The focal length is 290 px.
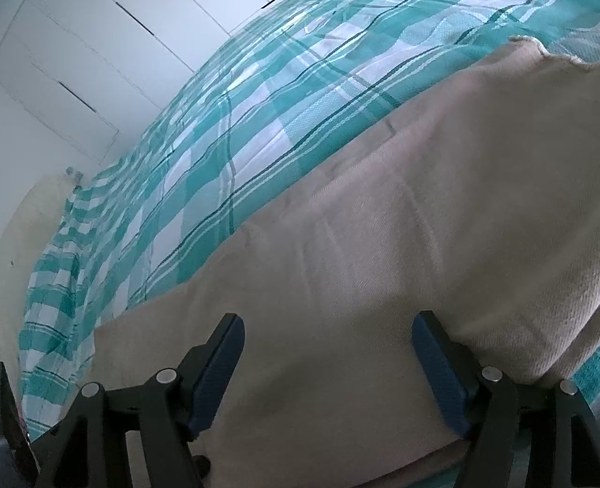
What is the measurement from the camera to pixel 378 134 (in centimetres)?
16.5

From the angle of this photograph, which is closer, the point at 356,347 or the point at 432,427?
the point at 432,427

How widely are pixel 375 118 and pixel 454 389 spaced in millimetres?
193

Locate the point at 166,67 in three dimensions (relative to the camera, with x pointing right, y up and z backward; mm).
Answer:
(-1067, 1344, -1729)

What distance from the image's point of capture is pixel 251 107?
39.5 centimetres

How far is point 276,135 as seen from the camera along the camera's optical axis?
0.963 ft

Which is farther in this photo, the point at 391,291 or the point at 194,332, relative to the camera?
the point at 194,332

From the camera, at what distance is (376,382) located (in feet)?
0.346

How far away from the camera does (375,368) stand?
10.9 cm

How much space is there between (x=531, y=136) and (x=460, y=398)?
11.6 cm

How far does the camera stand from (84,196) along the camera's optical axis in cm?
118.1

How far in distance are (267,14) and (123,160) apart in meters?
1.049

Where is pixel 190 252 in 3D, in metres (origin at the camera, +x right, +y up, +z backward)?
(-0.118, -0.009, -0.292)

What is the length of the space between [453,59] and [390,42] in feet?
0.369

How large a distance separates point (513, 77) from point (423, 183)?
0.304 ft

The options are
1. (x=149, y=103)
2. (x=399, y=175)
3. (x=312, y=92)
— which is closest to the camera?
(x=399, y=175)

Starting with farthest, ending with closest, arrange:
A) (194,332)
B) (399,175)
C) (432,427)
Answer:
(194,332) → (399,175) → (432,427)

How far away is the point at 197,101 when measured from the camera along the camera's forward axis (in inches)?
28.88

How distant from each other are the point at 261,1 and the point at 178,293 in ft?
7.468

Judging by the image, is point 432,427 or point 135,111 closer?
point 432,427

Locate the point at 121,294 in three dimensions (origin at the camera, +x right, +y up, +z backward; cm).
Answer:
(-31.2, -8.7, -42.4)

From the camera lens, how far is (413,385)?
0.095 metres

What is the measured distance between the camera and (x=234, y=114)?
1.401ft
